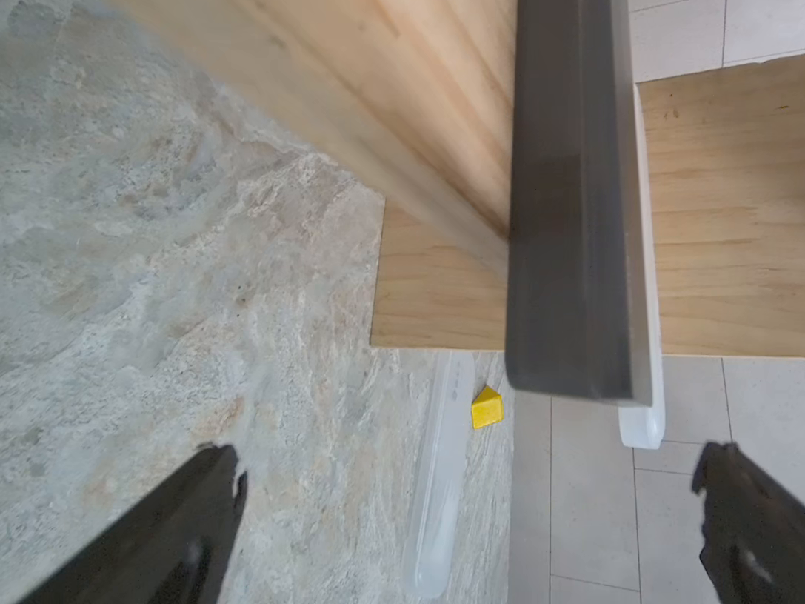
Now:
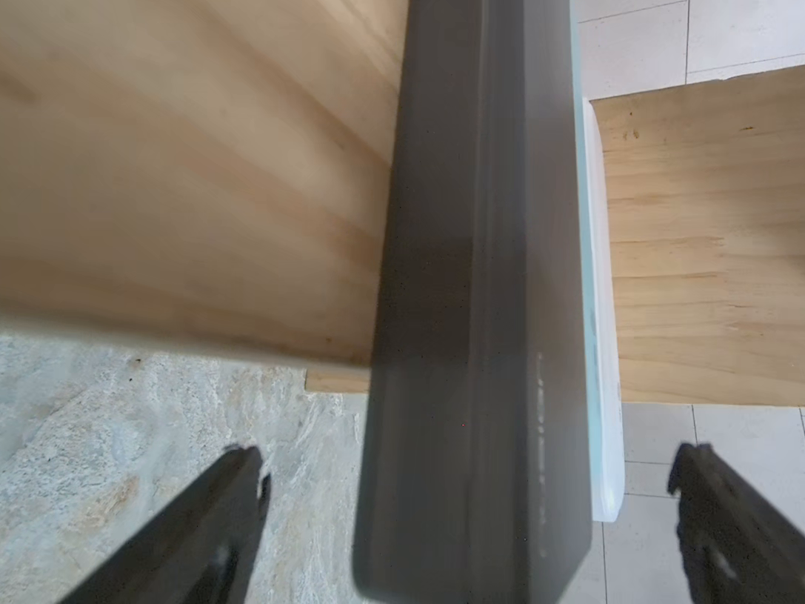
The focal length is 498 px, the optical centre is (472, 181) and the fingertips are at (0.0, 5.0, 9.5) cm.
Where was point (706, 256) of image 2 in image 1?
[741, 224]
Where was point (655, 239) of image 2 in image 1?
[693, 209]
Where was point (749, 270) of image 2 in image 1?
[782, 236]
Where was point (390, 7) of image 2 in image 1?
out of view
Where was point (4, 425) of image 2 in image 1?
[152, 338]
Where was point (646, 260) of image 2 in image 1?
[685, 228]
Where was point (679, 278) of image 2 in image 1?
[716, 244]
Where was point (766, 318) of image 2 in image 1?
[798, 279]
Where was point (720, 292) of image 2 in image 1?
[754, 256]
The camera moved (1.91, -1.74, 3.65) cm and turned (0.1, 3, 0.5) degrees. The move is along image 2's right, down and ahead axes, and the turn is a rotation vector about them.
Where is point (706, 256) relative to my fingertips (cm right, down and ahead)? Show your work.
Same point in image 1: (741, 224)
Lens distortion: small
With the camera's turn undone = (741, 224) rotated by (-0.1, -3, -0.5) degrees = (709, 222)
Disparity in y = 222 - 256 = -34 px
Pixels from centre = 222 - 181 = 41 px
Depth = (focal length · move down - pixels from centre · move ahead) / disparity = (498 · (-1.74) - 41 · 3.65) / (-34) = (-866.52 - 149.65) / (-34) = -1016.17 / (-34) = 29.9 cm
Right of the camera ≈ 14.1 cm
Down from the camera ≈ 4.2 cm
From the fingertips = (right, down, depth) - fingertips = (14.1, 4.2, 29.9) - (0.0, 5.0, 9.5) = (14.1, -0.8, 20.4) cm
Would closing now pinch that exact spot? no
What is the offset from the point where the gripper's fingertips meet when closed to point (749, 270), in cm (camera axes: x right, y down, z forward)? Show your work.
Same point in image 1: (782, 236)
Lens distortion: small
With the camera's turn undone = (782, 236) rotated by (-0.1, -3, -0.5) degrees = (747, 233)
Disparity in y = 233 - 270 = -37 px
Pixels from centre = 233 - 181 = 52 px
Depth = (focal length · move down - pixels from centre · move ahead) / disparity = (498 · (-1.74) - 52 · 3.65) / (-37) = (-866.52 - 189.8) / (-37) = -1056.32 / (-37) = 28.5 cm
Right of the camera ≈ 15.9 cm
Down from the camera ≈ 4.7 cm
From the fingertips = (right, down, depth) - fingertips = (15.9, 4.7, 28.5) - (0.0, 5.0, 9.5) = (15.9, -0.3, 19.0) cm
Would closing now pinch that exact spot? no
